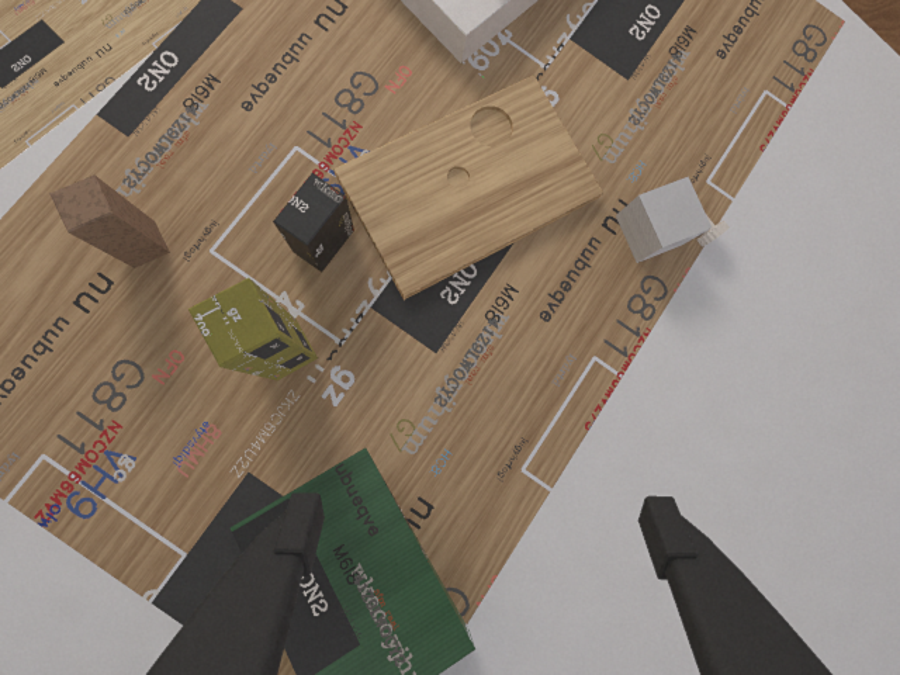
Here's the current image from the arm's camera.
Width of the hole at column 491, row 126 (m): 0.027 m
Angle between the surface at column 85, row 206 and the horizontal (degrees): 0°
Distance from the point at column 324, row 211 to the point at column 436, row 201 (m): 0.080 m
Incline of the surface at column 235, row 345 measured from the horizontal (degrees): 1°
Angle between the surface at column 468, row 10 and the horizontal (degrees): 0°
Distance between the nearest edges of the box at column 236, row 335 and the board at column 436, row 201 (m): 0.061 m
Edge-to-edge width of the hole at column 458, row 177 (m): 0.014 m
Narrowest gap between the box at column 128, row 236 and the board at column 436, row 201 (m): 0.107 m
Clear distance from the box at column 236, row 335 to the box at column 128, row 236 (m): 0.073 m
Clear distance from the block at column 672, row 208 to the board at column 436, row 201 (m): 0.016 m
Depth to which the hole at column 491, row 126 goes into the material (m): 0.004 m
